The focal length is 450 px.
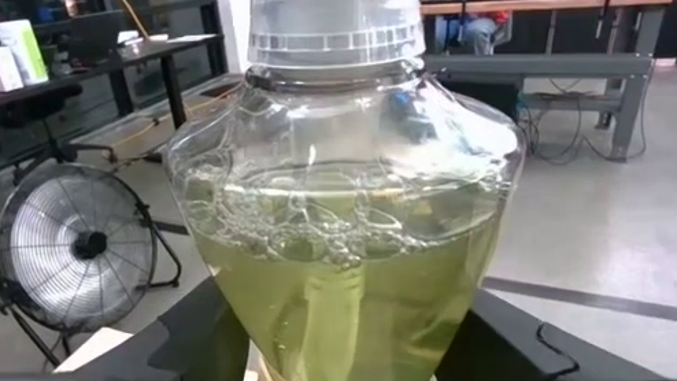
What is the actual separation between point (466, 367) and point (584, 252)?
2.021 m

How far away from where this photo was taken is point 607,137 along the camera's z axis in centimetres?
289.7

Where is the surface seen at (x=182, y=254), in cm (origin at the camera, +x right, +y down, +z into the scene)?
(-70.5, 28.8, 194.4)

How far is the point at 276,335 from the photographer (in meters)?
0.073

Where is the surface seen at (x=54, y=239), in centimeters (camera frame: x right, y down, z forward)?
(-89.0, 15.1, 130.7)

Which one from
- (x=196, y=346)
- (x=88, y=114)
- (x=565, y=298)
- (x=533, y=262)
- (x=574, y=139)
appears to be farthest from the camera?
(x=88, y=114)

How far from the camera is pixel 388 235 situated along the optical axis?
0.065 meters

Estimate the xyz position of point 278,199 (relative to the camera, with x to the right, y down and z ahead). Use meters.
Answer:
(-0.009, 0.001, 0.065)

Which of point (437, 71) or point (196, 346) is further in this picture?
point (437, 71)

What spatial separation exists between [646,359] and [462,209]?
1633mm

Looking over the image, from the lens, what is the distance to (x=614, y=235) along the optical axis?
1.949 metres

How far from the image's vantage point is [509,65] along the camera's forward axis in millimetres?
2442

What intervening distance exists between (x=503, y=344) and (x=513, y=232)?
2075 mm

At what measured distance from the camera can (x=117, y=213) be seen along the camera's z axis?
1491mm

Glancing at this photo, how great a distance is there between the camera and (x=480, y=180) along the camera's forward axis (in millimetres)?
67

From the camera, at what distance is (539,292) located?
163.7 cm

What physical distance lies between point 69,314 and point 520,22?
2.733 m

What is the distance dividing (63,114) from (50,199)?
216.6 centimetres

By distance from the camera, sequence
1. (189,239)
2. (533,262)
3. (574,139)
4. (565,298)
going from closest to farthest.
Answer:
(565,298) < (533,262) < (189,239) < (574,139)

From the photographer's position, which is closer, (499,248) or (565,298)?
(565,298)

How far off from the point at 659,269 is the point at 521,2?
4.684ft

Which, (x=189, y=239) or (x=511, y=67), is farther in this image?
(x=511, y=67)

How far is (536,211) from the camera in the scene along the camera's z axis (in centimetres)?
215.6
